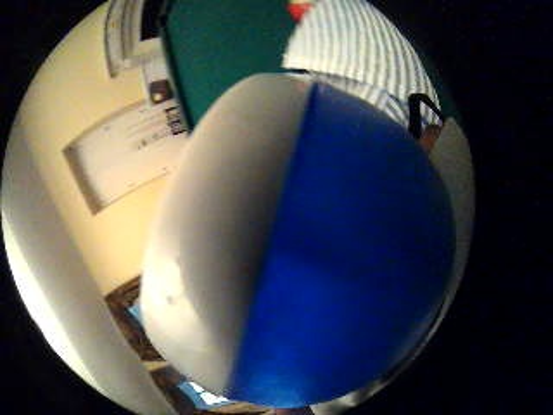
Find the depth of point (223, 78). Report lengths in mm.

About 300 millimetres.

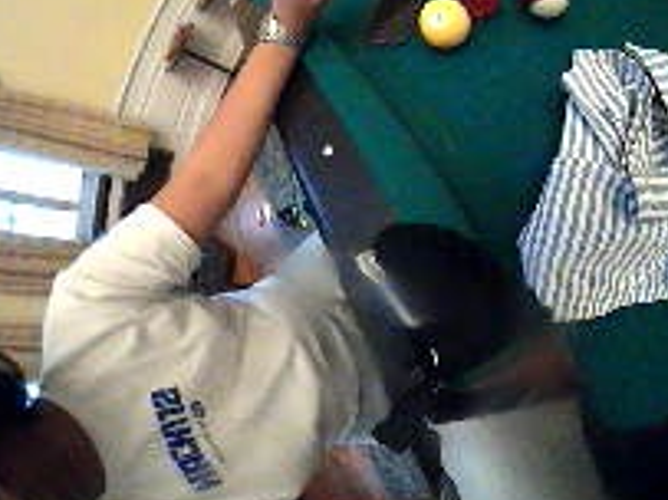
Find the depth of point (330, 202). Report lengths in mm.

About 288 millimetres.

